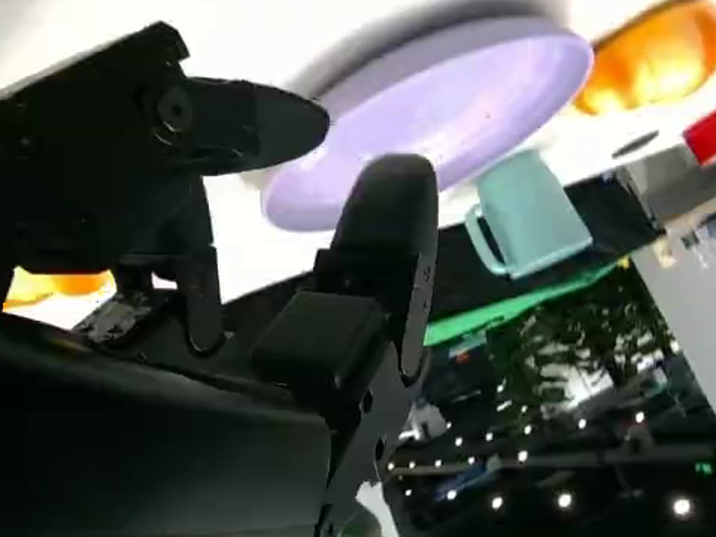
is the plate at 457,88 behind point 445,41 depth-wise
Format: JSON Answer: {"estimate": true}
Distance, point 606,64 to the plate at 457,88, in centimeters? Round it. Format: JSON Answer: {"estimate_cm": 10}
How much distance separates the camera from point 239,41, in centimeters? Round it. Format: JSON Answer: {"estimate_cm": 21}
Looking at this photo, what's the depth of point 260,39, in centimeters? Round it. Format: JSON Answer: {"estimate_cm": 22}
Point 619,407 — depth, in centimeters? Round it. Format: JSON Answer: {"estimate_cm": 430}
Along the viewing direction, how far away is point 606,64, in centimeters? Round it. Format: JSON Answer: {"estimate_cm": 35}
